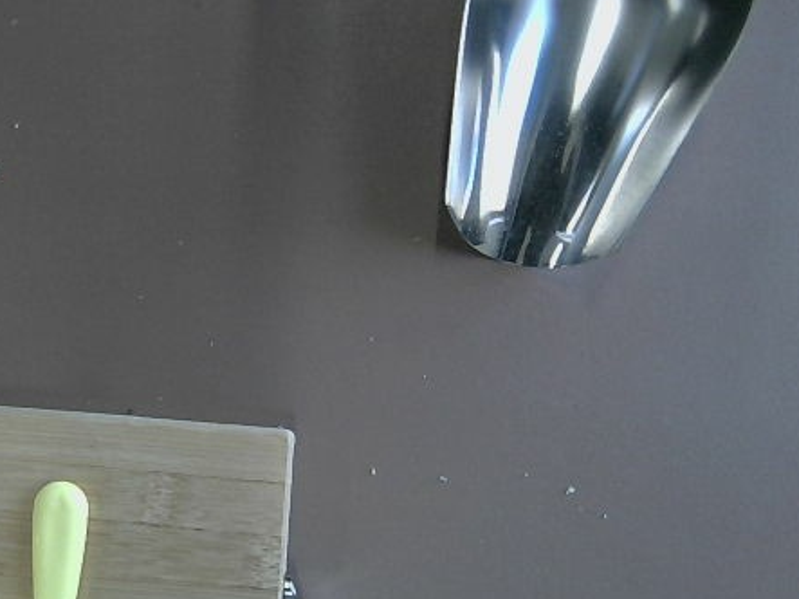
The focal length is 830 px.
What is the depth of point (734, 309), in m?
0.329
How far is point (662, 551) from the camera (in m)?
0.338
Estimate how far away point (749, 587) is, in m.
0.336
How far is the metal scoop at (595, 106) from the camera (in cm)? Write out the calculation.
True size: about 8.7 cm
Endpoints: (456, 94), (695, 116)
Size in pixels = sqrt((695 - 456)^2 + (116 - 94)^2) = 240 px
Distance = focal length * true size / size in pixels = 830 * 8.7 / 240 = 30.1 cm
